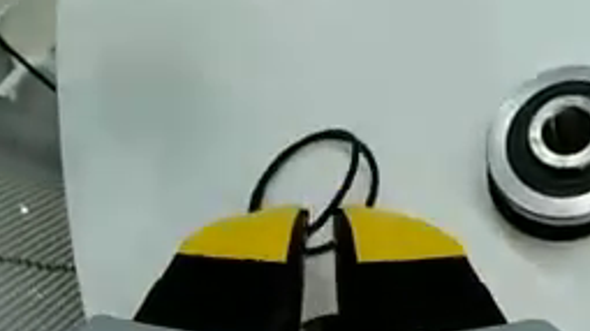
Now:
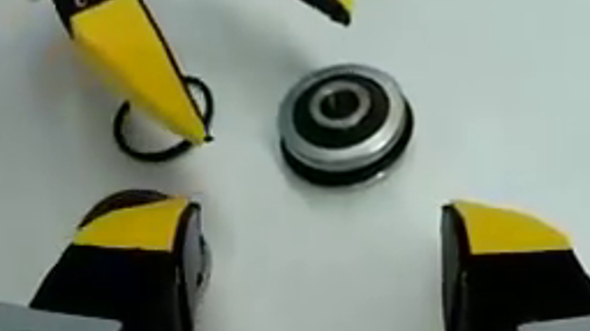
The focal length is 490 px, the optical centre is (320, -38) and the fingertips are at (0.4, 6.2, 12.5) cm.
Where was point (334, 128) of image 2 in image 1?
[562, 166]
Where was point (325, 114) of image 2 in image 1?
[550, 149]
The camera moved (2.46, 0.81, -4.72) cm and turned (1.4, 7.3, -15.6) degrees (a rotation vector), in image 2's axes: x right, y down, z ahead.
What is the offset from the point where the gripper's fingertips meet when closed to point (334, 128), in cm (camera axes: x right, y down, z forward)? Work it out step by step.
Same point in image 1: (562, 166)
Lens distortion: too large to triangulate
Depth by eye ≈ 14.4 cm
Right of the camera ≈ 0.4 cm
Down from the camera ≈ 5.1 cm
Offset = (right, down, depth) − fingertips = (0.4, 5.1, 14.4) − (0.4, 6.2, 12.5) = (0.0, -1.1, 1.9) cm
Between the fingers? no
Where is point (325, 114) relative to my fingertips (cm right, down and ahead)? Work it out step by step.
Same point in image 1: (550, 149)
Lens distortion: too large to triangulate
Depth by eye ≈ 15.0 cm
Right of the camera ≈ 0.1 cm
Down from the camera ≈ 4.8 cm
Offset = (right, down, depth) − fingertips = (0.1, 4.8, 15.0) − (0.4, 6.2, 12.5) = (-0.3, -1.4, 2.5) cm
Between the fingers? no
